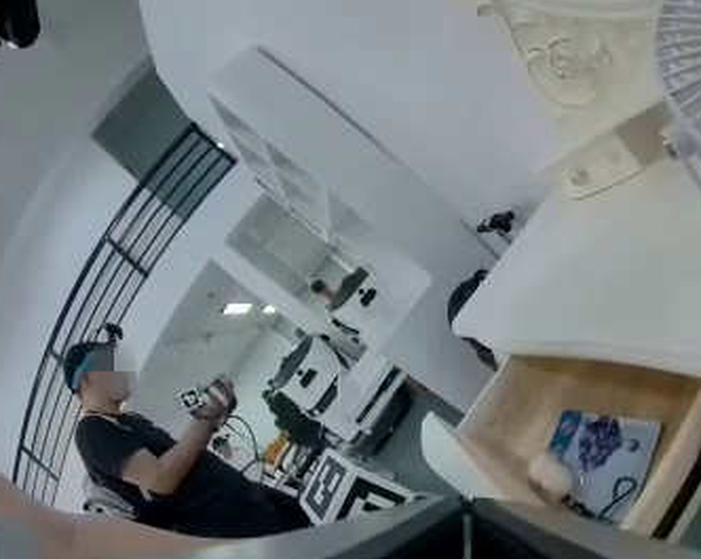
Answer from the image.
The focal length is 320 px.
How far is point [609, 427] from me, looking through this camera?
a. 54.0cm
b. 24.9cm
b
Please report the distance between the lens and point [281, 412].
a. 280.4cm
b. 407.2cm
a
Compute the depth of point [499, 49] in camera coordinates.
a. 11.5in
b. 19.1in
b
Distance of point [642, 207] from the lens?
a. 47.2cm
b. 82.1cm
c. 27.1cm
c
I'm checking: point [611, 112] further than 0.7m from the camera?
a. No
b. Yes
a
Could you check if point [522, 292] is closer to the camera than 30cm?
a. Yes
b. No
b
